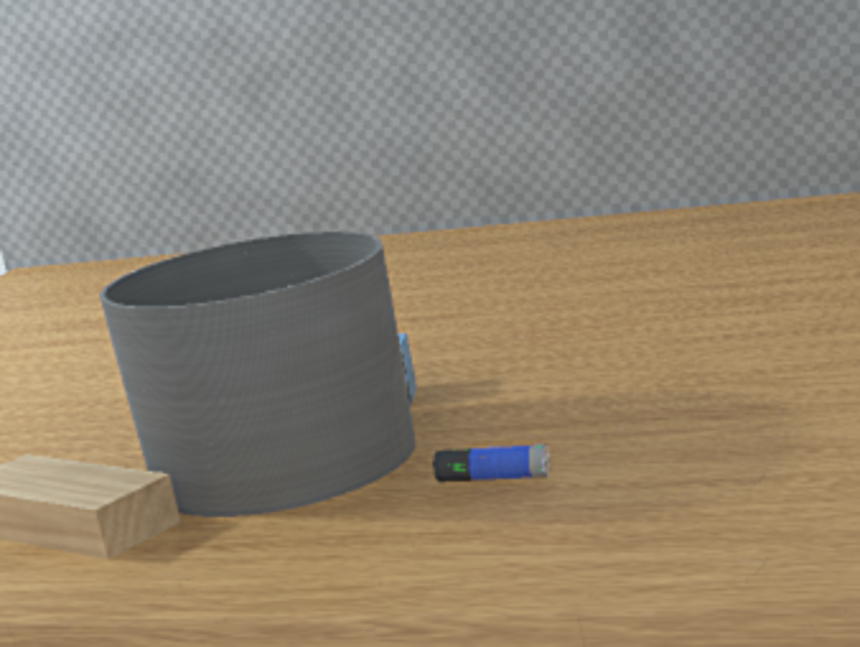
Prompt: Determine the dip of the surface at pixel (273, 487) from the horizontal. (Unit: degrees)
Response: 88

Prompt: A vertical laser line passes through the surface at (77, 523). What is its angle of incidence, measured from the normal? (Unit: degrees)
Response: 90

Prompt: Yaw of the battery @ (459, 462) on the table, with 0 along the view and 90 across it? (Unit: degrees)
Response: 69

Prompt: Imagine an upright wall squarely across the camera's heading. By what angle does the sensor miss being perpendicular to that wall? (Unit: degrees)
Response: 76

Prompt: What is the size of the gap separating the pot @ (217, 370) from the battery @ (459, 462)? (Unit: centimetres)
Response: 3.9

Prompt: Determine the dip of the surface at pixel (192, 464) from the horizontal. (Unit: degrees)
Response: 88

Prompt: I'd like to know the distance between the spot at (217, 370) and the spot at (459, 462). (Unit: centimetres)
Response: 14.3

